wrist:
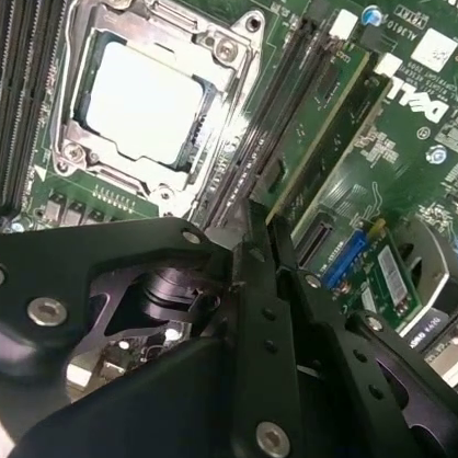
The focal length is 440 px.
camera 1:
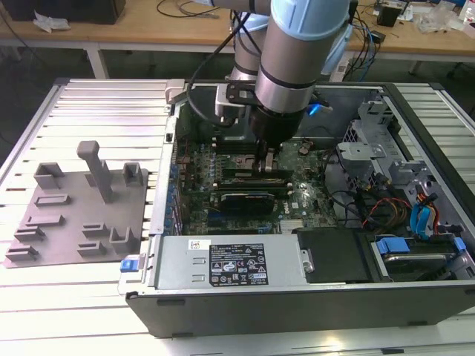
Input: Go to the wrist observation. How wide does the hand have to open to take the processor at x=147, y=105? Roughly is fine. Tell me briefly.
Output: 4 cm, roughly.
